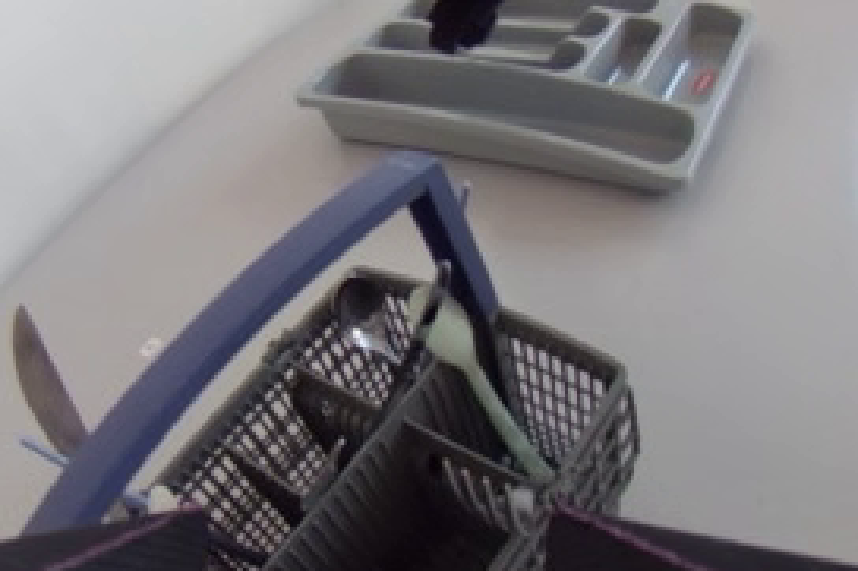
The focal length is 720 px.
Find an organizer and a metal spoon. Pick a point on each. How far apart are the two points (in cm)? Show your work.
Organizer: at (588, 93), depth ≈ 54.1 cm
Metal spoon: at (358, 298), depth ≈ 34.5 cm
Difference in the image plane ≈ 25.6 cm
Depth difference = 54.1 − 34.5 = 19.6 cm
Total distance = √(difference in the image plane² + depth difference²) = √(25.6² + 19.6²) = 32.2 cm
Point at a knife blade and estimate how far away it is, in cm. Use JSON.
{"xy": [48, 405], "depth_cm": 27.3}
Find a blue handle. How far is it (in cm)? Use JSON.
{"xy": [408, 184], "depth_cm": 23.3}
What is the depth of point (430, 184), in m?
0.241
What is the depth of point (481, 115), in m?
0.619
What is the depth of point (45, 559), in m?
0.065
